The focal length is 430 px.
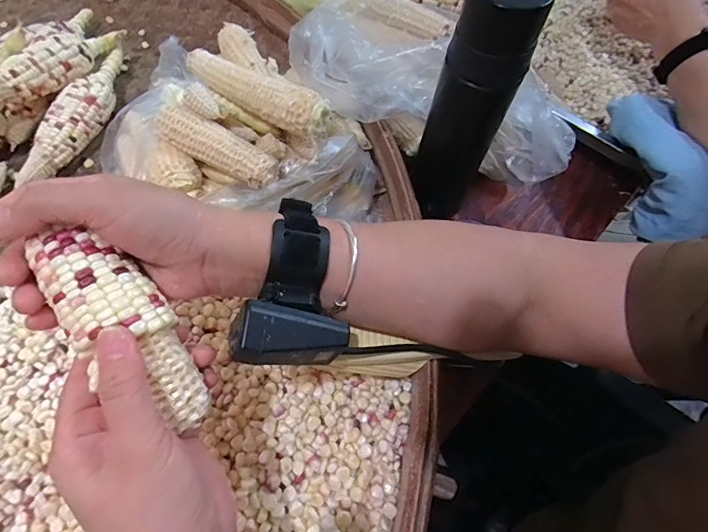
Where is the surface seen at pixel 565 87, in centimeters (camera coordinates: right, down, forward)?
(30.3, -25.8, 60.5)

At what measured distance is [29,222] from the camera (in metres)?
0.209

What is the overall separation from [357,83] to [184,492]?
0.354 metres

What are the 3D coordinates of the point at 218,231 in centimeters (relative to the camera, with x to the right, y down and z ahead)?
(-7.9, -2.0, 24.4)

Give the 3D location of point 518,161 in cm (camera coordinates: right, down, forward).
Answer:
(16.2, -10.3, 41.8)

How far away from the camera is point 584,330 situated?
28.8 centimetres

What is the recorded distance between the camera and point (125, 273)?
0.227 meters

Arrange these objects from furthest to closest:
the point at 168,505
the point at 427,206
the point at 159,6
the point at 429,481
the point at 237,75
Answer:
the point at 159,6 > the point at 427,206 > the point at 237,75 > the point at 429,481 > the point at 168,505

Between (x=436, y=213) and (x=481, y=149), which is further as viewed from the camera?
(x=436, y=213)

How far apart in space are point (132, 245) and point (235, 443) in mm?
186

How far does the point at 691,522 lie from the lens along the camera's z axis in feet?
0.722

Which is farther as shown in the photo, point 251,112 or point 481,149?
point 481,149

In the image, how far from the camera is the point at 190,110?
354mm

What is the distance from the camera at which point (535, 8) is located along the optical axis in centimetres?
27.3

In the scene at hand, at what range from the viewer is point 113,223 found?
216 mm

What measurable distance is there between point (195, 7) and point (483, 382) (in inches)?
24.50

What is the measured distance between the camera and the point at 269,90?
0.344 meters

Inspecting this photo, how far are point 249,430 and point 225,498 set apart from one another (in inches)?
4.28

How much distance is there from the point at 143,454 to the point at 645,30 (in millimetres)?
737

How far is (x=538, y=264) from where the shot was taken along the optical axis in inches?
11.68

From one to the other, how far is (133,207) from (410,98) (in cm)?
27.9

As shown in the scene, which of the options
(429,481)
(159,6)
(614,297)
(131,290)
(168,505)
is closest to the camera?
(168,505)

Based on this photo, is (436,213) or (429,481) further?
(436,213)
